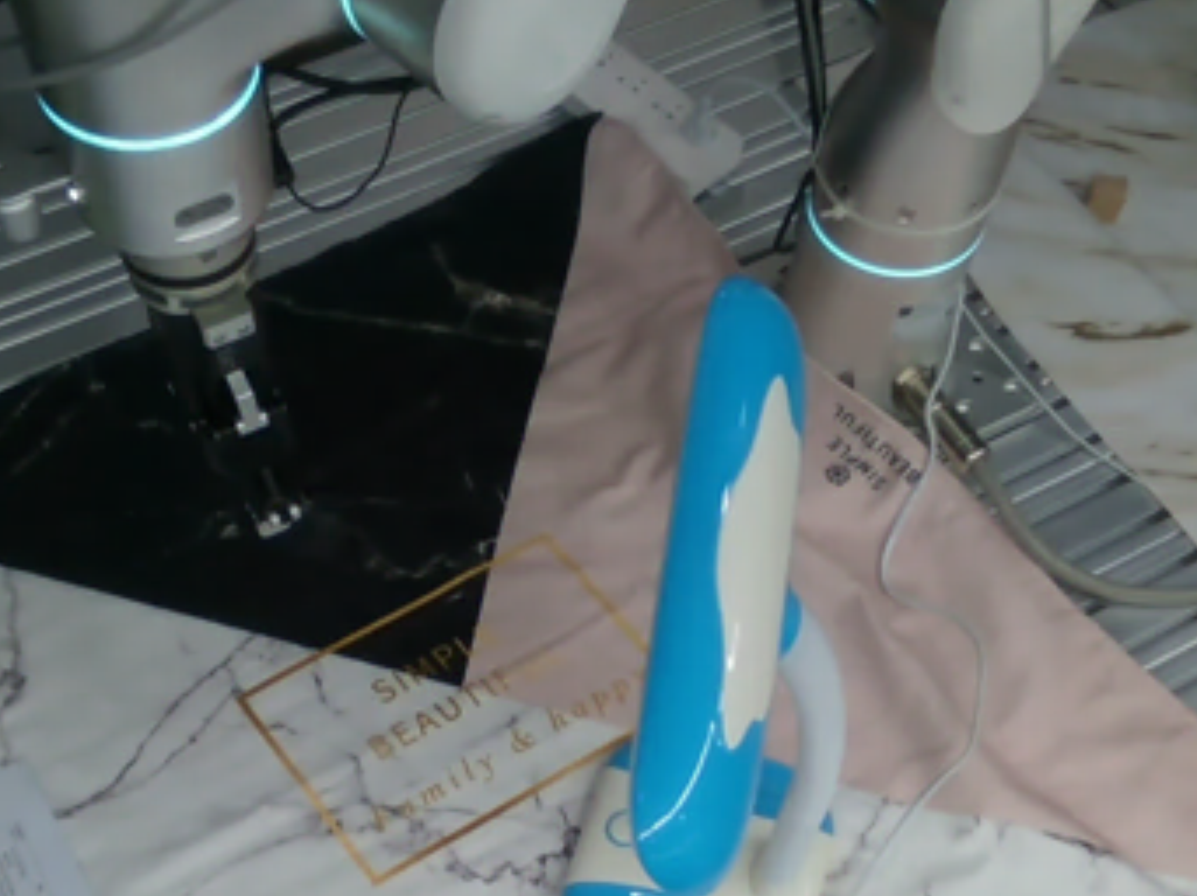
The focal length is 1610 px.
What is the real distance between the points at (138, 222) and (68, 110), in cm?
6.5
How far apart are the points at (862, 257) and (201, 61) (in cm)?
56.1
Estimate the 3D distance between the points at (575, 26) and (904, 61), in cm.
38.4
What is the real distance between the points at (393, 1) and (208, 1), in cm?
7.6
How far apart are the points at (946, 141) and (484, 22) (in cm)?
46.7
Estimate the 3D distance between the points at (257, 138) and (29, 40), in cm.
11.5
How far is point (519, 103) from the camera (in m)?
0.676
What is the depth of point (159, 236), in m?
0.755
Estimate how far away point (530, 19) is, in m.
0.640
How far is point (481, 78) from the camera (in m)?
0.653
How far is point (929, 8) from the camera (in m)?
0.919
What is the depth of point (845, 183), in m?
1.068
